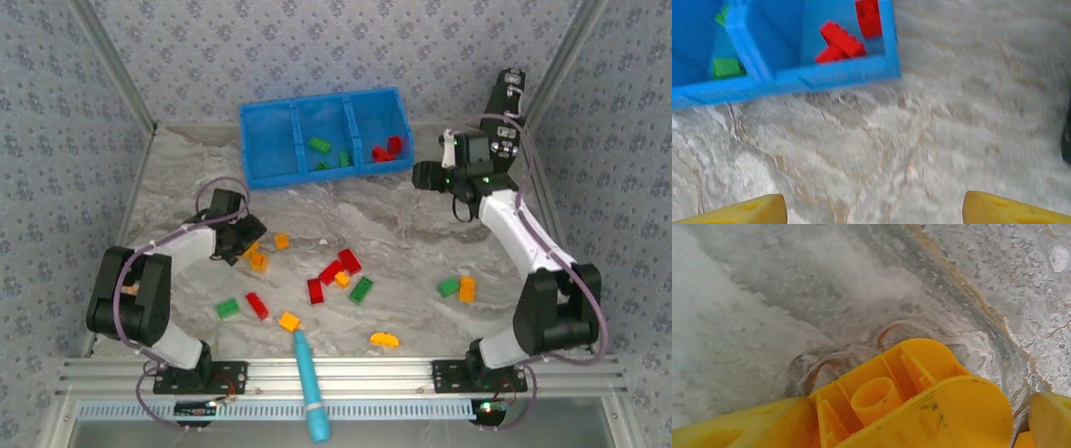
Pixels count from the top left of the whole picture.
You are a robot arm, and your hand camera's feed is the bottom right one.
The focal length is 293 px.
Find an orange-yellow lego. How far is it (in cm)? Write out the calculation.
Position in the image: (877, 399)
Opposite edges: (816, 408), (1010, 408)
Span in pixels = 1010 - 816 = 194 px
True span ~ 5.4 cm
Depth = focal length * true span / span in pixels = 293 * 5.4 / 194 = 8.2 cm
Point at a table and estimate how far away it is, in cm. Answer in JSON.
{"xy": [895, 233], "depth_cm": 9.2}
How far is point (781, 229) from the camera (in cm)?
8.0
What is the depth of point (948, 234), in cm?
9.9
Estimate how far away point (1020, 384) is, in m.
0.13
